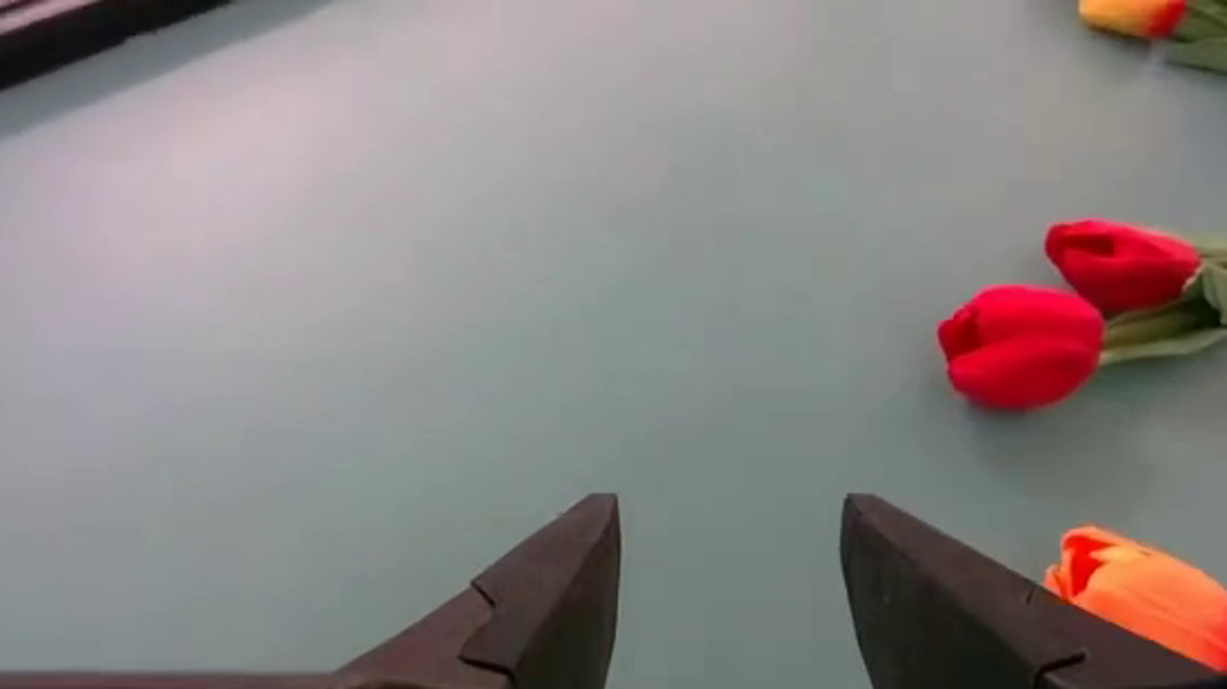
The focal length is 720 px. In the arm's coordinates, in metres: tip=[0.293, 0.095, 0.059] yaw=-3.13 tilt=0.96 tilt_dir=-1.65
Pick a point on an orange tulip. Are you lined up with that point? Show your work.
Orange tulip: at (1121, 578)
Going straight down, the gripper lands at: (681, 657)
Gap right in the image ≈ 0.094 m
Gap up in the image ≈ 0.012 m
Image right, in the arm's axes = (cos(yaw), sin(yaw)) = (cos(-3.13), sin(-3.13)) = (-1.000, -0.012)
Image up, in the arm's axes = (-sin(yaw), cos(yaw)) = (0.012, -1.000)
Move = gap right × image right + gap up × image up = 0.094 × (-1.000, -0.012) + 0.012 × (0.012, -1.000) = (-0.094, -0.013) m
Goal = tip + move = (0.293, 0.095) + (-0.094, -0.013) = (0.199, 0.082) m
Length of the move = √((-0.094)² + (-0.013)²) = 0.095 m
Lined up (within 0.02 m)? 0.095 ≥ 0.02, so no
